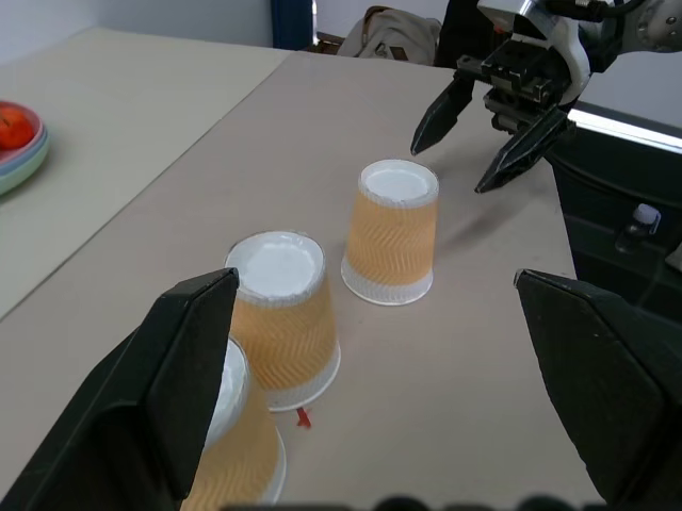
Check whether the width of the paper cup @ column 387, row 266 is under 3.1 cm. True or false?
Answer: False.
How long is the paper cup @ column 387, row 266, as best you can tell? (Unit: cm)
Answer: Approximately 10.2 cm.
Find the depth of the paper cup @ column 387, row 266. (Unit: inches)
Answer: Approximately 11.4 in.
